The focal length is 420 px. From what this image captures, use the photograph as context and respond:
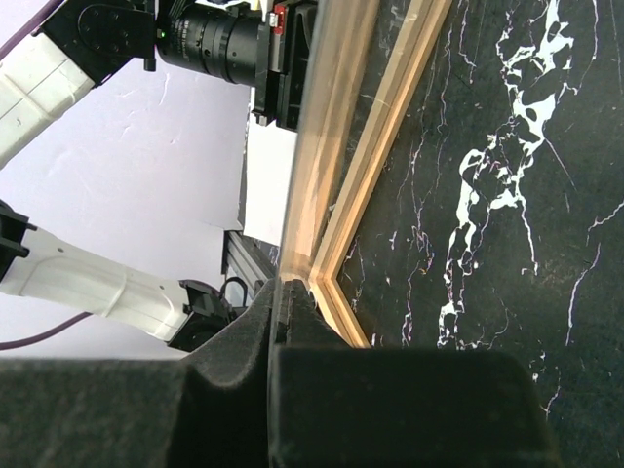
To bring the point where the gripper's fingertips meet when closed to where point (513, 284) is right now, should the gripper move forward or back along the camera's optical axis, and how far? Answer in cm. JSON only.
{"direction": "forward", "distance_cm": 9.6}

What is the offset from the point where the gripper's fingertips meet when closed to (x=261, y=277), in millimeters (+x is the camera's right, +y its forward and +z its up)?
(-70, 526, -50)

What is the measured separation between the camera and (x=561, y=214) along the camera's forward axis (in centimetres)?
22.0

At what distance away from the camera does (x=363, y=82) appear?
0.370 meters

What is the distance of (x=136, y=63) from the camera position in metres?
0.733

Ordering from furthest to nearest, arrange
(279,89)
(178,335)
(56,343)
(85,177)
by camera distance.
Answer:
1. (56,343)
2. (85,177)
3. (178,335)
4. (279,89)

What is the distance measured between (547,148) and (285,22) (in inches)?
8.01

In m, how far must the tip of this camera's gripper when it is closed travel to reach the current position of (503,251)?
0.162

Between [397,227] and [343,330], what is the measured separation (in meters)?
0.114

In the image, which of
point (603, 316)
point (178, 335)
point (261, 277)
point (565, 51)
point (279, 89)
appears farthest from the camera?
point (261, 277)

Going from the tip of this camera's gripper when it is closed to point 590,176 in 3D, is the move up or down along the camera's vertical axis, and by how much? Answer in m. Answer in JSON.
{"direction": "up", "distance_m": 0.047}

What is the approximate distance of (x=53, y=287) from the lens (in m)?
0.439

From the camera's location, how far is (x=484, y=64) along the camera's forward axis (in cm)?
27.0

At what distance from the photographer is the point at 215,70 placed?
0.367m

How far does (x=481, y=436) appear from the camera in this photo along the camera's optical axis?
0.030 m

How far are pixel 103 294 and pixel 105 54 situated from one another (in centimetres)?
26.1

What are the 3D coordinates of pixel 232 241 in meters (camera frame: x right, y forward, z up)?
(-0.164, 0.866, -0.015)

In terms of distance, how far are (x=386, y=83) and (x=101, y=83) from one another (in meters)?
0.236

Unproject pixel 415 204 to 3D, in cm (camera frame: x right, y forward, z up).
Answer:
(8.0, 32.7, 2.3)

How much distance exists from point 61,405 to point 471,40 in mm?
311

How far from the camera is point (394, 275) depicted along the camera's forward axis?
0.351 m

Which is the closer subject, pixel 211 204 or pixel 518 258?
pixel 518 258

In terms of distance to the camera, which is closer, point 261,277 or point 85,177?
point 261,277

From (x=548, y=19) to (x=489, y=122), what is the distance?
6.1cm

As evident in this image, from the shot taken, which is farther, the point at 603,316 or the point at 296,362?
the point at 603,316

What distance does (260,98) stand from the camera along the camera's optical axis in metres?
0.354

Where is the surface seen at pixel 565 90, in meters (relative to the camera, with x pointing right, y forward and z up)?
(0.131, 0.219, 0.074)
